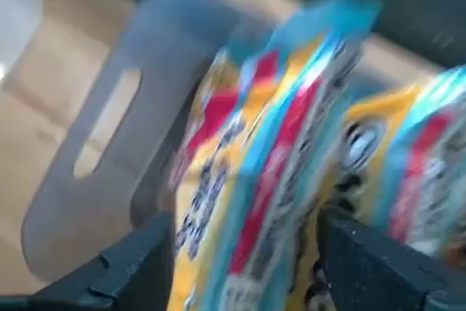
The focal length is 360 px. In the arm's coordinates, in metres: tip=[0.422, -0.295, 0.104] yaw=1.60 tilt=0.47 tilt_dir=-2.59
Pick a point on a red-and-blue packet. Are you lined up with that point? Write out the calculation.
Red-and-blue packet: at (236, 223)
Spot straight below the gripper: (250, 223)
Gap right in the image ≈ -0.003 m
Gap up in the image ≈ 0.000 m
Image right, in the arm's axes = (cos(yaw), sin(yaw)) = (cos(1.60), sin(1.60)) = (-0.029, 1.000)
Image up, in the arm's axes = (-sin(yaw), cos(yaw)) = (-1.000, -0.029)
Move = gap right · image right + gap up · image up = -0.003 · (-0.029, 1.000) + 0.000 · (-1.000, -0.029) = (0.000, -0.003) m
Target = tip + move = (0.422, -0.295) + (0.000, -0.003) = (0.422, -0.298) m
Distance to move = √(0.000² + (-0.003)²) = 0.003 m
Lined up (within 0.02 m)? 0.003 < 0.02, so yes
